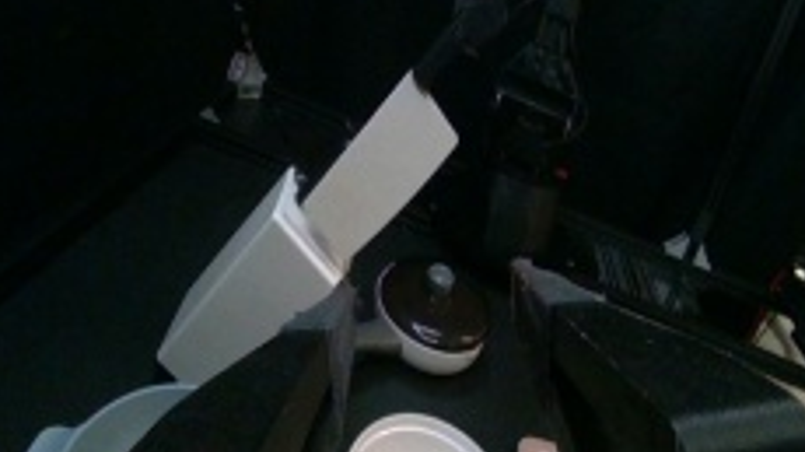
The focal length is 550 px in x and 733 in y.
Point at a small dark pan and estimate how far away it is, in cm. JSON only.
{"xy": [435, 306], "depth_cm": 56.3}
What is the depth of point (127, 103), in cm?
62.3
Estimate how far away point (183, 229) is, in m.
0.605
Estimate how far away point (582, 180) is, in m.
1.023
